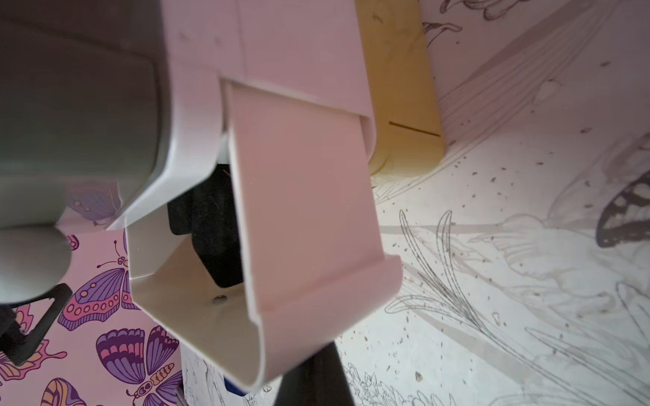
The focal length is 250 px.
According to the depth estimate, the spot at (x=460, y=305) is 15.3 cm from the camera.
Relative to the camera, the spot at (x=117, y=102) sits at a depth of 4.3 cm.
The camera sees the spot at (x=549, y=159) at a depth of 12.1 cm.
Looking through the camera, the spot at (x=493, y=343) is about 14.4 cm away.
